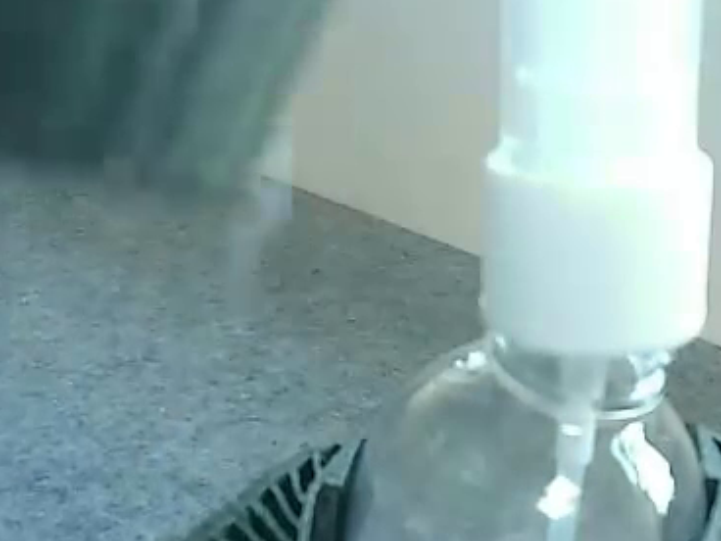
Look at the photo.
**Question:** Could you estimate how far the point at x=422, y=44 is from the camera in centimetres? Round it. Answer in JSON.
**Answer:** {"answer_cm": 53}

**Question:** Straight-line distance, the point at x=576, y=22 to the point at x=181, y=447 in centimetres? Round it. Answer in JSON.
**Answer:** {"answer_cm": 30}

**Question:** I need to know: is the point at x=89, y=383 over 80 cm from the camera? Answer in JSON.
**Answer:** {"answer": false}

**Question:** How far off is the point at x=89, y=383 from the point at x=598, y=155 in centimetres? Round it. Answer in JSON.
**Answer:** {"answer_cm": 34}

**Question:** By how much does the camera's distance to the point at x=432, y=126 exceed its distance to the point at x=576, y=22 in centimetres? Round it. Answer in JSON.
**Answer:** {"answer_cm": 47}

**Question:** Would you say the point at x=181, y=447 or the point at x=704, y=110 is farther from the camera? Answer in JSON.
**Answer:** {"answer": "point at x=704, y=110"}

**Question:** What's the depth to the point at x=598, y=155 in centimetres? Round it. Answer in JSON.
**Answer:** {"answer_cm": 7}

